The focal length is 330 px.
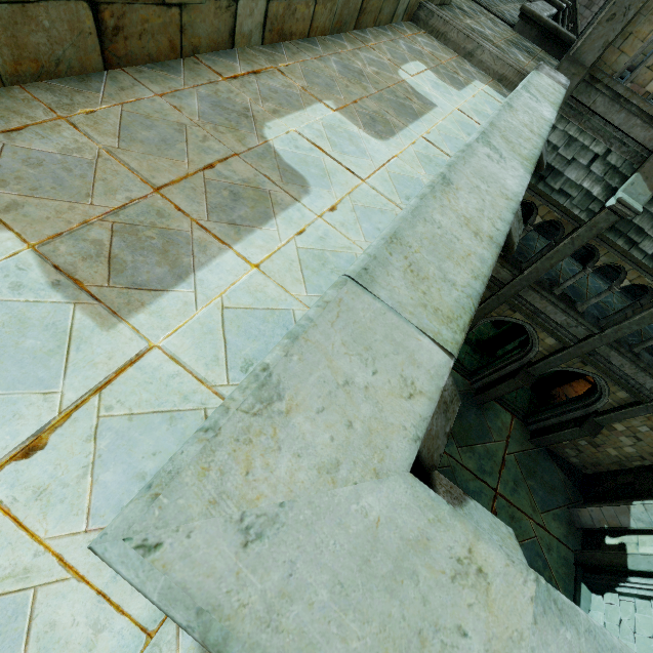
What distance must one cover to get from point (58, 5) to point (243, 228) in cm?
217

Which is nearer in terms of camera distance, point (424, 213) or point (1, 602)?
point (1, 602)

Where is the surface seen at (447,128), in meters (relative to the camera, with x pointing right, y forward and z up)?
(1.90, 5.14, 3.10)

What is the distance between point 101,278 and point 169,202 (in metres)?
0.84

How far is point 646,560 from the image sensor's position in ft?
36.2

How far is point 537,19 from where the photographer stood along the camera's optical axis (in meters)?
10.2

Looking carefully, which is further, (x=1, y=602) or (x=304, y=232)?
(x=304, y=232)

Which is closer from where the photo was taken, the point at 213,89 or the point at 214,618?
the point at 214,618

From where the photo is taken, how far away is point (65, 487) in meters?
1.48

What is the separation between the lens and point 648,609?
35.4 feet

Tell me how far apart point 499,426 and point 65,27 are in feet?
57.6

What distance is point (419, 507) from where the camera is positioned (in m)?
1.38

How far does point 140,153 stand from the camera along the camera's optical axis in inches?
105

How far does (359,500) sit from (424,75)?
7439 millimetres

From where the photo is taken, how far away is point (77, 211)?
2.22m

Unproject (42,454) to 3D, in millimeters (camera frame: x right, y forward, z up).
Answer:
(-1314, 1517, -594)

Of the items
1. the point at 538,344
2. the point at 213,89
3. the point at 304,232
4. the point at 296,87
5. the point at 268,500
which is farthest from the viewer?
the point at 538,344

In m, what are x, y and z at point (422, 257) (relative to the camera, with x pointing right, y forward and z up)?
(0.67, 2.26, 0.47)

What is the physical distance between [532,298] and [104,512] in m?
13.1

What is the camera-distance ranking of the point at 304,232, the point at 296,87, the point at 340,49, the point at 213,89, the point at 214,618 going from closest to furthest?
the point at 214,618 → the point at 304,232 → the point at 213,89 → the point at 296,87 → the point at 340,49

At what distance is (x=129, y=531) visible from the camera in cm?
103

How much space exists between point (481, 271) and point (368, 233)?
116 cm

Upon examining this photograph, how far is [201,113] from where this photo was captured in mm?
3239
